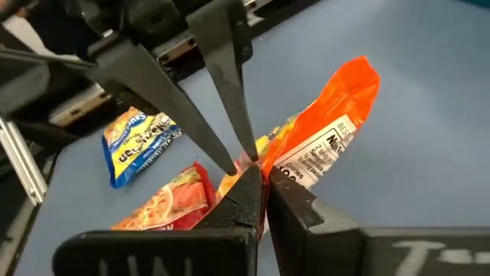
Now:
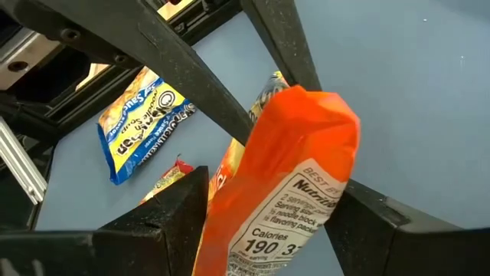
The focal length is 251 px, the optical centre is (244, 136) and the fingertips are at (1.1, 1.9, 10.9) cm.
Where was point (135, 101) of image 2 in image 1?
[137, 118]
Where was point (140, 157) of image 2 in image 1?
[138, 166]
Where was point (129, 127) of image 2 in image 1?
[130, 140]
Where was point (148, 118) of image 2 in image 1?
[148, 133]
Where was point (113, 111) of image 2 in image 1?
[118, 125]
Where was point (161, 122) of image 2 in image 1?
[159, 137]
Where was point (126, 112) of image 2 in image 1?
[129, 127]
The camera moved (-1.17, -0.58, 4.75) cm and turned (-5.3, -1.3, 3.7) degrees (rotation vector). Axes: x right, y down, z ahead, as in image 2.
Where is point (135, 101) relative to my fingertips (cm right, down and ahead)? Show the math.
Same point in image 1: (137, 118)
Lens distortion: small
Corrected for the turn = (137, 118) rotated by (5.3, 1.3, -3.7) degrees = (141, 102)
Disparity in x = 141 − 135 = 6 px, too small to triangulate
Depth by eye ≈ 28.9 cm
Right of the camera ≈ -12.7 cm
Down from the camera ≈ -4.1 cm
Offset = (right, down, depth) − fingertips = (-12.7, -4.1, 28.9) − (1.1, 1.9, 10.9) = (-13.8, -6.0, 18.0) cm
Would closing now pinch that exact spot? no
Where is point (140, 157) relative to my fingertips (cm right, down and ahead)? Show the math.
Same point in image 1: (138, 166)
Lens distortion: small
Corrected for the turn = (138, 166) rotated by (5.3, 1.3, -3.7) degrees = (147, 149)
Disparity in y = 149 − 157 = -8 px, too small to triangulate
Depth by eye ≈ 26.0 cm
Right of the camera = (x − centre x) × depth ÷ focal length = (140 − 244) × 26.0 ÷ 251 = -10.8 cm
Down from the camera = (y − centre y) × depth ÷ focal length = (157 − 136) × 26.0 ÷ 251 = 2.2 cm
Offset = (right, down, depth) − fingertips = (-10.8, 2.2, 26.0) − (1.1, 1.9, 10.9) = (-11.9, 0.3, 15.1) cm
Would closing now pinch that exact spot? no
